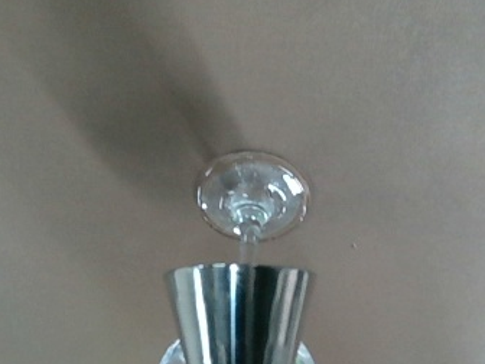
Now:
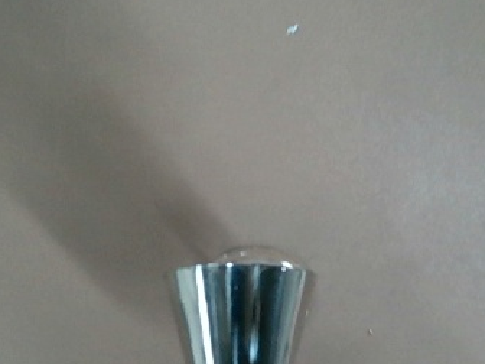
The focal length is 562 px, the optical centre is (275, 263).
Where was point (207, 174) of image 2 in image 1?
[231, 73]
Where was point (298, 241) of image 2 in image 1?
[308, 156]
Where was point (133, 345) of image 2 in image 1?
[125, 214]
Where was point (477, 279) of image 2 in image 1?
[466, 222]
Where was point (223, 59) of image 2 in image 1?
out of view
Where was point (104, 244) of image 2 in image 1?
[111, 119]
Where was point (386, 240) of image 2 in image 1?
[393, 172]
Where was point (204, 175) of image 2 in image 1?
[228, 74]
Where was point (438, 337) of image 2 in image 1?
[414, 261]
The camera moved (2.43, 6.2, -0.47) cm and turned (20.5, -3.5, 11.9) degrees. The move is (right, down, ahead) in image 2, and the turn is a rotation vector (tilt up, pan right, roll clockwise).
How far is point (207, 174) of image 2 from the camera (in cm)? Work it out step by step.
Same point in image 1: (231, 73)
Lens distortion: small
Without the rotation = (231, 73) rotated by (-20.5, 3.5, -11.9) degrees = (251, 289)
Shift in y = 289 - 174 = 115 px
Pixels from centre = 289 - 263 = 26 px
Depth = (focal length * move down - pixels from centre * move ahead) / shift = (562 * 6.2 - 26 * (-0.47)) / 115 = (3484.4 - (-12.22)) / 115 = 3496.62 / 115 = 30.4 cm
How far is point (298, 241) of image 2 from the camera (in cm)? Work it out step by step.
Same point in image 1: (308, 156)
Lens distortion: small
Without the rotation = (308, 156) rotated by (-20.5, 3.5, -11.9) degrees = (341, 350)
Shift in y = 350 - 241 = 109 px
Pixels from centre = 350 - 263 = 87 px
Depth = (focal length * move down - pixels from centre * move ahead) / shift = (562 * 6.2 - 87 * (-0.47)) / 109 = (3484.4 - (-40.89)) / 109 = 3525.29 / 109 = 32.3 cm
